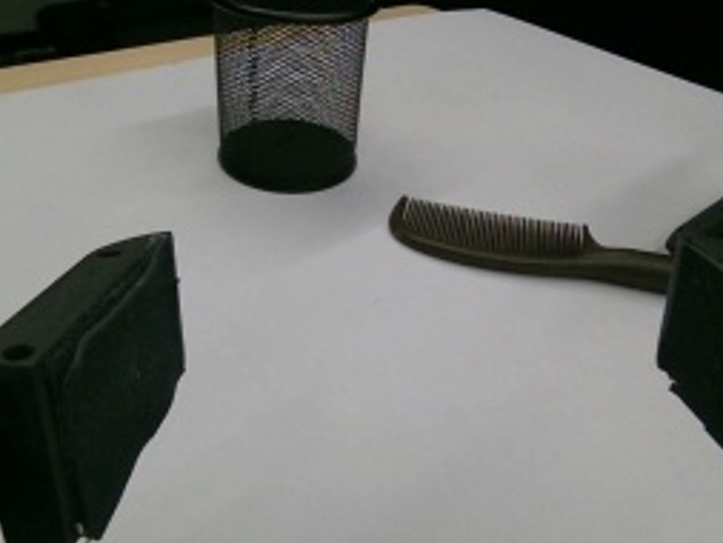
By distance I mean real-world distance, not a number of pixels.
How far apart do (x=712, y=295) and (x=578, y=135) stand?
39.6cm

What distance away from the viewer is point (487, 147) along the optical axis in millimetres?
422

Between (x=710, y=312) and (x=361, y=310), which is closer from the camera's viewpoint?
(x=710, y=312)

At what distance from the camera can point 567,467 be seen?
8.78 inches

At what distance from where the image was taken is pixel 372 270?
304 mm

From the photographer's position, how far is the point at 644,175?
412 mm

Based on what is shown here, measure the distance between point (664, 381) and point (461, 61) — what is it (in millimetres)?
380

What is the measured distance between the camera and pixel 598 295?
11.99 inches

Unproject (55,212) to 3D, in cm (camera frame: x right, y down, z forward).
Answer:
(-15.4, -3.0, 31.6)

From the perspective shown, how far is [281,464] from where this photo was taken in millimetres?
214

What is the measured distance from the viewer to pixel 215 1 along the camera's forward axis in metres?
0.304

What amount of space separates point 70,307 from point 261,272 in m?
0.220

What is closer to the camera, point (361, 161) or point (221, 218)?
point (221, 218)

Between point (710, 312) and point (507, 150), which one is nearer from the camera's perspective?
point (710, 312)

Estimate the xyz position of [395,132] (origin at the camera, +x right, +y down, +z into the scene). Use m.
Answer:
(0.024, -0.096, 0.427)

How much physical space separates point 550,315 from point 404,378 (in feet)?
0.278

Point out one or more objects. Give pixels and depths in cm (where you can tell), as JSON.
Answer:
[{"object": "comb", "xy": [521, 241], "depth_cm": 32.4}, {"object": "black wire-mesh pen cup", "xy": [290, 75]}]

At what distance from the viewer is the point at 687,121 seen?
499 mm
